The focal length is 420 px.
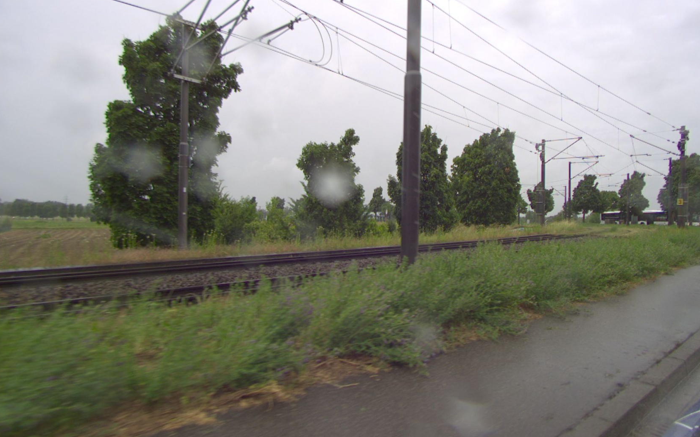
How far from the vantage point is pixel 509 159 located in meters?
37.7

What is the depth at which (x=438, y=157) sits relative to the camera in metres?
30.1

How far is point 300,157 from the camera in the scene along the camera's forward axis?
2274 centimetres

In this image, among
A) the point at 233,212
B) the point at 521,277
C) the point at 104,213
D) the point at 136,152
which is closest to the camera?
the point at 521,277

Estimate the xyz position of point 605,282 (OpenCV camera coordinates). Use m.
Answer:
(4.73, 1.13, 7.79)

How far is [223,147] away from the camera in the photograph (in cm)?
1940

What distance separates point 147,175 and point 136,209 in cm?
122

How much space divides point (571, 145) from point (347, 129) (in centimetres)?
1945

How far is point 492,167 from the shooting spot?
37334 mm

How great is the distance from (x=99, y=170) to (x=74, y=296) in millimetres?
9677

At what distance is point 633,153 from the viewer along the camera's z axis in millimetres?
29917

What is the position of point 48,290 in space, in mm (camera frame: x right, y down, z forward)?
(-4871, 1127, 6818)

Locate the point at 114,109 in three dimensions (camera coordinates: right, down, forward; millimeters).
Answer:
(-9001, -4026, 16106)

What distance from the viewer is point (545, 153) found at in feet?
110

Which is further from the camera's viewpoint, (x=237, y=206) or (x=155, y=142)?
(x=237, y=206)

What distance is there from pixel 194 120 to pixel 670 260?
16.0 m

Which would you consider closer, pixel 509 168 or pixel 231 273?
pixel 231 273

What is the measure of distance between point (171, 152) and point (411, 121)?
12.0 meters

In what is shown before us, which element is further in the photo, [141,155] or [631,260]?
[141,155]

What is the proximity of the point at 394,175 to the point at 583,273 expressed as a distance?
22465 millimetres

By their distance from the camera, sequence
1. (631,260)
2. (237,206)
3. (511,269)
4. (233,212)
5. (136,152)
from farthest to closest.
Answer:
(237,206) → (233,212) → (136,152) → (631,260) → (511,269)

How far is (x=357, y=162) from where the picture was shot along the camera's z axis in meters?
24.5

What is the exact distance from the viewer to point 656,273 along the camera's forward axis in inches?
370
